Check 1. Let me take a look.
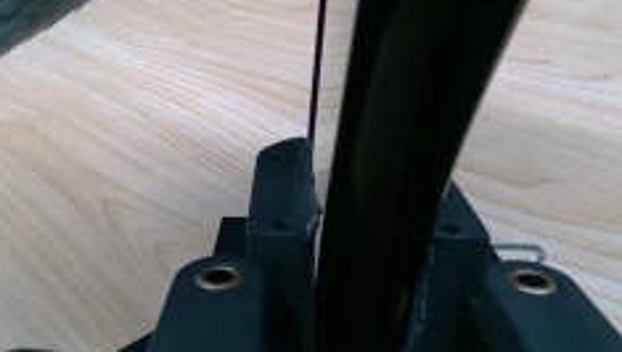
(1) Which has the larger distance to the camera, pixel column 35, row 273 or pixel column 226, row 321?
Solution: pixel column 35, row 273
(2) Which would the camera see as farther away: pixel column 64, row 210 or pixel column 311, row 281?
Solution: pixel column 64, row 210
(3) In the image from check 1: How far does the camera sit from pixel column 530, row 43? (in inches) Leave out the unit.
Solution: 13.4
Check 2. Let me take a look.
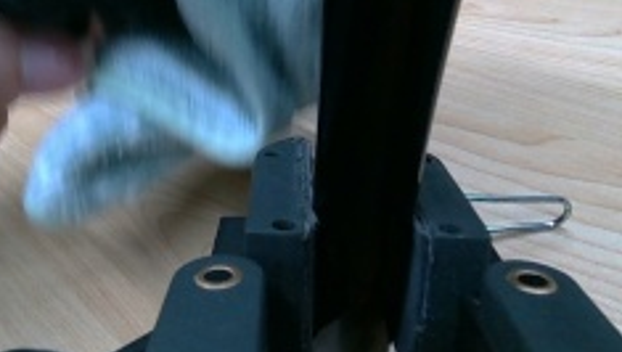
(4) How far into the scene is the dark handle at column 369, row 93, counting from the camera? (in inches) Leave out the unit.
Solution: 2.8
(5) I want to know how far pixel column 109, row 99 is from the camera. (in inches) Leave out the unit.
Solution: 6.2
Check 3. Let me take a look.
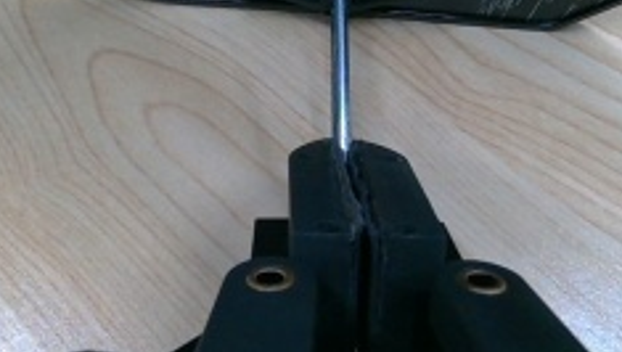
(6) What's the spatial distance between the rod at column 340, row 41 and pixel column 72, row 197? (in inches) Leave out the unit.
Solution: 2.5
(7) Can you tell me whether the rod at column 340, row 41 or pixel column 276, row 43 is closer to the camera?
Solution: rod at column 340, row 41
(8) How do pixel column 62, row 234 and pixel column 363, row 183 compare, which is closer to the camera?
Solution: pixel column 363, row 183
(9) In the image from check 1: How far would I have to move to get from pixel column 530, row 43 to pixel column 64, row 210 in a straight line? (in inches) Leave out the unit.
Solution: 10.7
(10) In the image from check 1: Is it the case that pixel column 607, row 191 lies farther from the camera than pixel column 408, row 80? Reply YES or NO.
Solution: YES.
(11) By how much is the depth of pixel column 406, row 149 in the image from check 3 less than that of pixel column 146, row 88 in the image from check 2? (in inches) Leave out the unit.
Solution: 1.1
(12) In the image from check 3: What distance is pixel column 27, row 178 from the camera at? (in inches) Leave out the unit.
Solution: 4.6
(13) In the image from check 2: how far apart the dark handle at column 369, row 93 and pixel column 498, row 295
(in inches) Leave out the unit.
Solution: 1.2
